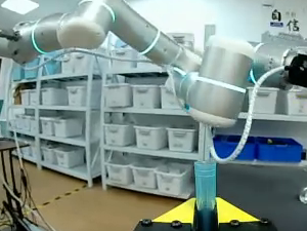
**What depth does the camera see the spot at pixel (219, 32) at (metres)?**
Approximately 2.40m.

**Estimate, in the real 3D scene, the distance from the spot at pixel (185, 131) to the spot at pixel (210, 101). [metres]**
Approximately 1.71m.

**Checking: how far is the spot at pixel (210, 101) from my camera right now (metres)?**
Approximately 0.39m.

